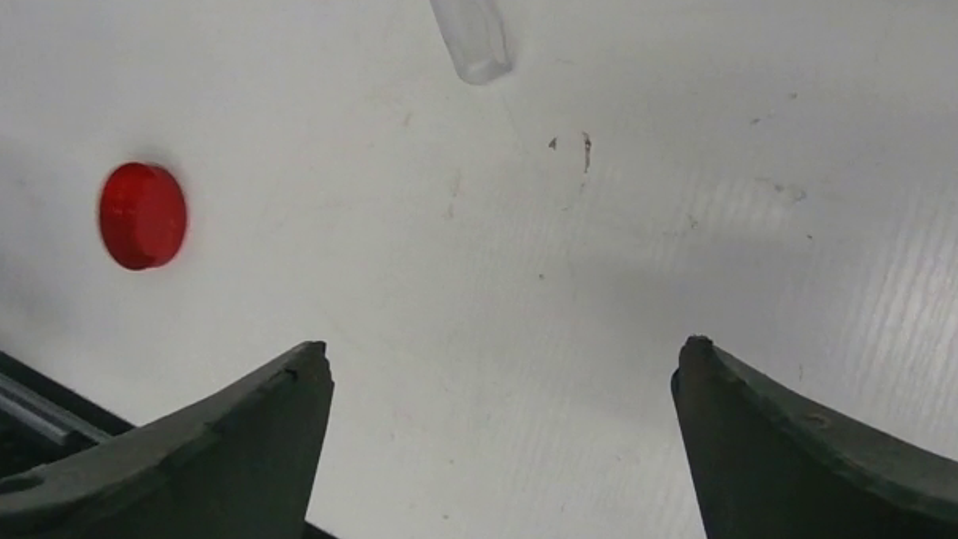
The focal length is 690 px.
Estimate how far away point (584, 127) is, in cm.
30.3
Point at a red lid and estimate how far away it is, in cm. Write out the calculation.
Position in the image: (140, 211)
Edges: (142, 164), (142, 268)
Size in pixels = 268 - 164 = 104 px
Real size ~ 6.3 cm
Depth = focal length * real size / size in pixels = 690 * 6.3 / 104 = 41.8 cm
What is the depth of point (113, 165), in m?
0.428
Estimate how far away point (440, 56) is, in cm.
33.0
